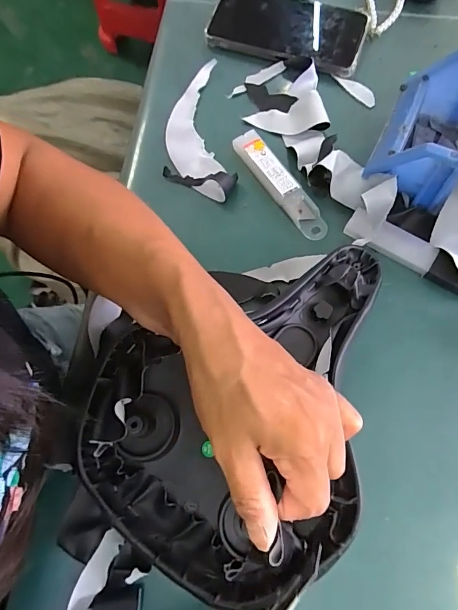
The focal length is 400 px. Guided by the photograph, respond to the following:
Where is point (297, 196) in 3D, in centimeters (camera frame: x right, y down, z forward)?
(6.6, -10.0, 35.4)

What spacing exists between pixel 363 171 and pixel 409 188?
0.142ft

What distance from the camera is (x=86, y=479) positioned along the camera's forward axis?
10.14 inches

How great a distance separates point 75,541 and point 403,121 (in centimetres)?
41.3

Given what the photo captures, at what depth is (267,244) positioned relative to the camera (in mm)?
365

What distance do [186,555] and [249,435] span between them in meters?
0.112

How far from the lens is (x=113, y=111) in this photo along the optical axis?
0.924 metres

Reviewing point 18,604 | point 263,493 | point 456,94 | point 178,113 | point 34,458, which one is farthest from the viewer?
point 178,113

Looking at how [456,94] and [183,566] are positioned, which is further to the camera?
[456,94]

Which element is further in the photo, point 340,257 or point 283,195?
point 283,195

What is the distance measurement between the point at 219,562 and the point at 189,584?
2.1 centimetres

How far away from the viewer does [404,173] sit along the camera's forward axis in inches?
12.48

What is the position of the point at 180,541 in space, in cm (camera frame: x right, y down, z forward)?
(-2.7, 14.5, 25.2)

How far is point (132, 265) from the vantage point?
24.0 cm

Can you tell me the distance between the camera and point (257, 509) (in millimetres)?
198

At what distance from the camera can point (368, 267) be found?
0.992 ft

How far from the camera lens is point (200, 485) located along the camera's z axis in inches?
10.21

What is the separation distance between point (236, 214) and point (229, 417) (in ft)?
0.735

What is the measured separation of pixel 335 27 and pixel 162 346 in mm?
389

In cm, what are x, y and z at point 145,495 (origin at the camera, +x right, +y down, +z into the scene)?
(-5.0, 12.0, 26.1)

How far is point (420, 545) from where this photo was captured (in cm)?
26.9

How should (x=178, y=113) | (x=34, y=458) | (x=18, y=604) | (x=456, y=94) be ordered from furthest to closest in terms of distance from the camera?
(x=178, y=113)
(x=456, y=94)
(x=18, y=604)
(x=34, y=458)

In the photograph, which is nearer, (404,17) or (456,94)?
(456,94)
